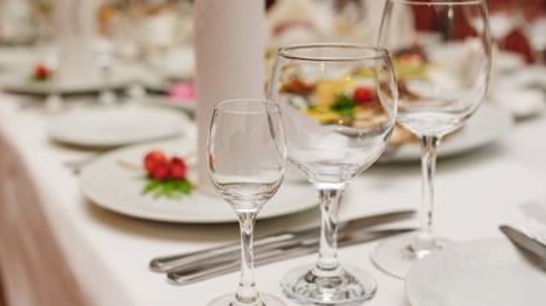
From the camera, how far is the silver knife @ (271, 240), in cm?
92.6 centimeters
